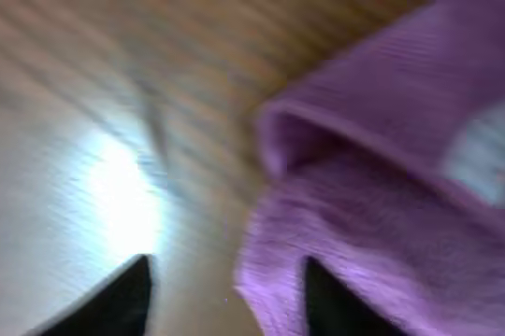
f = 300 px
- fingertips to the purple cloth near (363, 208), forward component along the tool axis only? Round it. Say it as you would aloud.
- two centimetres
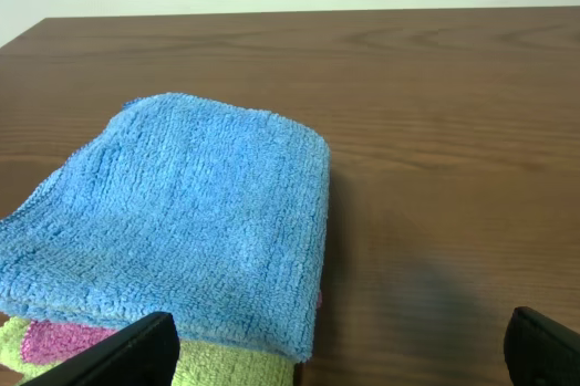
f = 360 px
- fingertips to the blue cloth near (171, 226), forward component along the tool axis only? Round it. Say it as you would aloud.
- seven centimetres
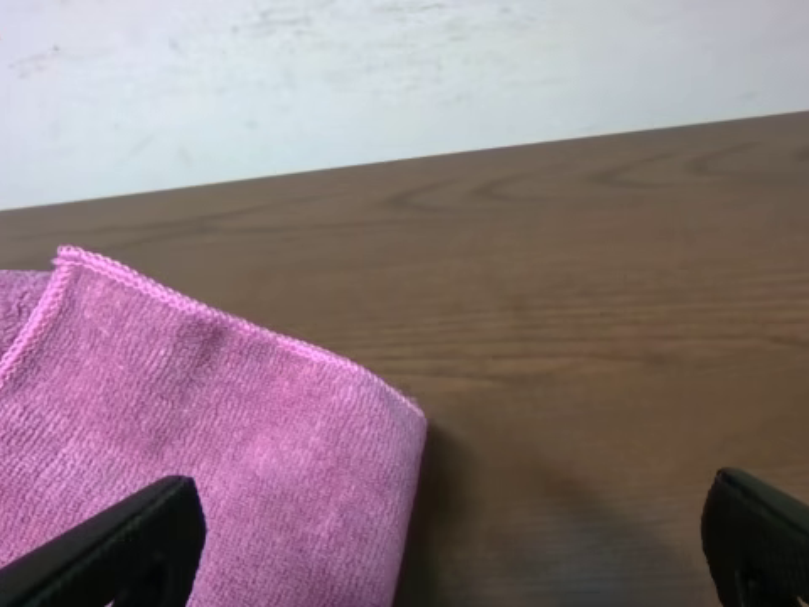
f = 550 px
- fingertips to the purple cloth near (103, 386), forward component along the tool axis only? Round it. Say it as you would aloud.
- seven centimetres
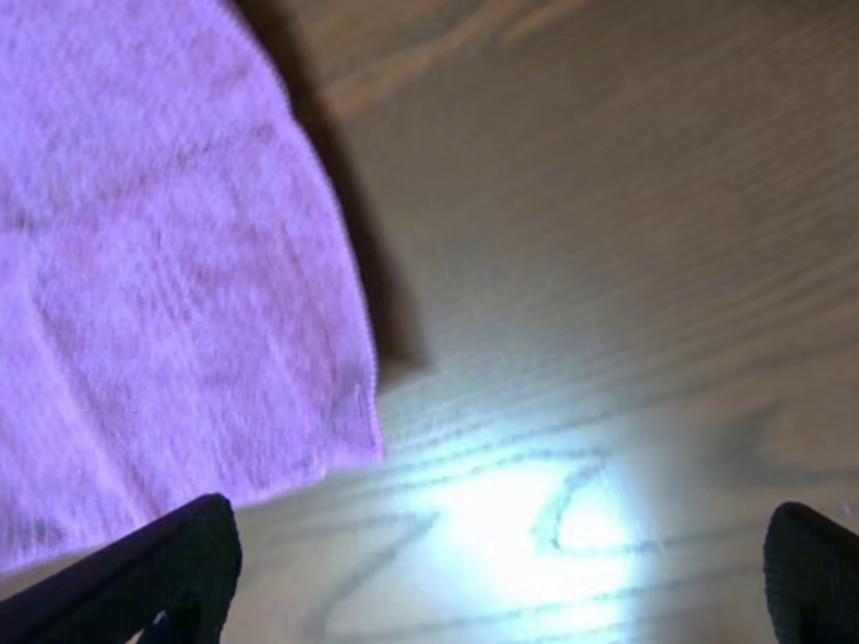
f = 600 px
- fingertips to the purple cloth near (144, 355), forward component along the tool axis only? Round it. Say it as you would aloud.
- nineteen centimetres
